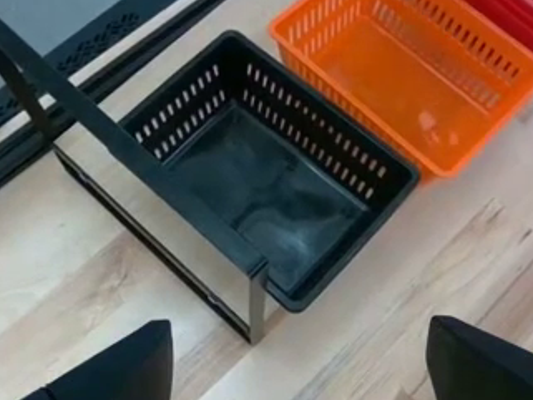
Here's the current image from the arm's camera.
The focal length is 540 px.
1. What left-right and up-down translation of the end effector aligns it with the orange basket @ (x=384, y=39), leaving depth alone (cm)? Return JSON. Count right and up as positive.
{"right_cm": 9.3, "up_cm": 6.7}
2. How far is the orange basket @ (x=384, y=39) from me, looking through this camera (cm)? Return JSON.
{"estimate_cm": 42.1}
